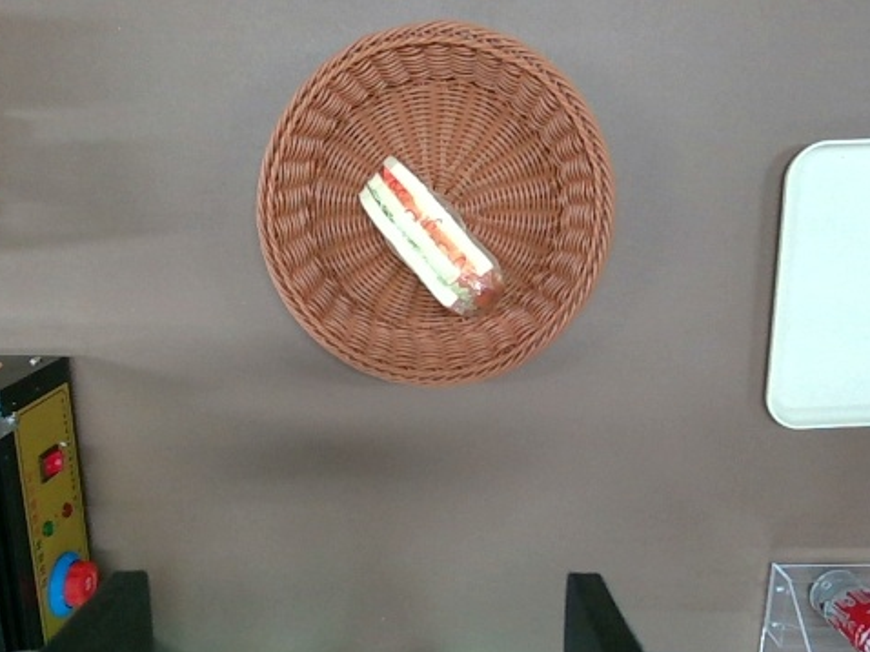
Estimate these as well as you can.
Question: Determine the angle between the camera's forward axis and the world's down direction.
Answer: around 12 deg

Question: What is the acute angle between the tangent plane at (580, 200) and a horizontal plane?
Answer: around 58 deg

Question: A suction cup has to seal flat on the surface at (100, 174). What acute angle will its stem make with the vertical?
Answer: around 0 deg

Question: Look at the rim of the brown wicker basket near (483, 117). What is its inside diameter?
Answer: around 276 mm

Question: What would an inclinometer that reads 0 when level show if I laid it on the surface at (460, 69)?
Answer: around 59 deg

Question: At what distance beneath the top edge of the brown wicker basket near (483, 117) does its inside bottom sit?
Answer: around 43 mm

